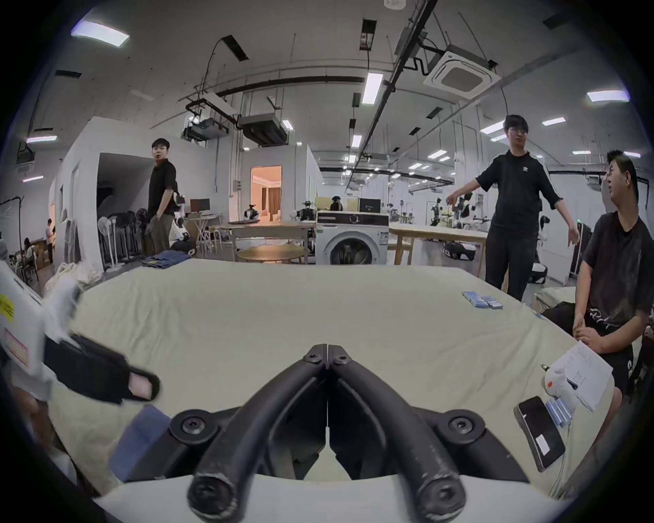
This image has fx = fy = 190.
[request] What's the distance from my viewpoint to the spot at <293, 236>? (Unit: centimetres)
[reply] ~167.7 centimetres
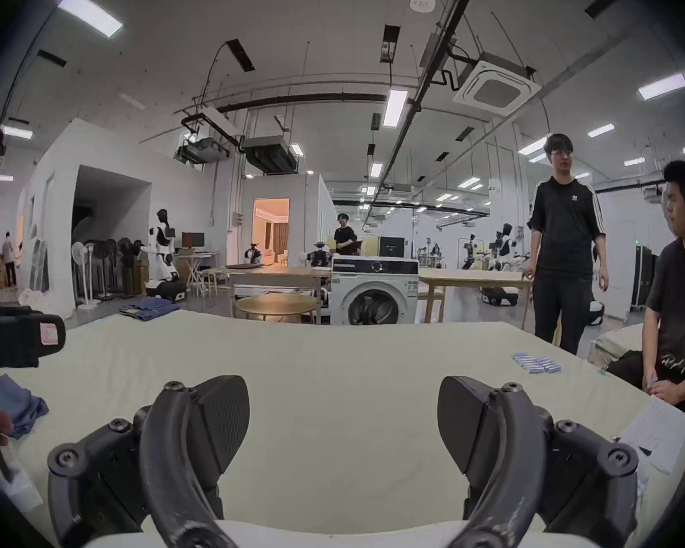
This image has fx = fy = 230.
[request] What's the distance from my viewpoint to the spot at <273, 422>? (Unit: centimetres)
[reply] ~36.2 centimetres
